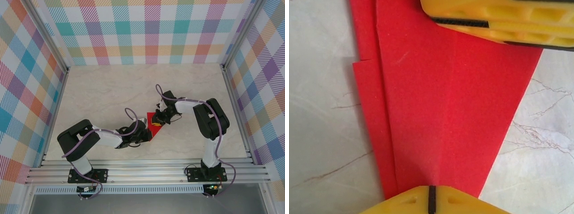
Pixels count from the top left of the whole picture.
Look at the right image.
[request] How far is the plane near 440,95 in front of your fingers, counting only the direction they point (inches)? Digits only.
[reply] 0.8
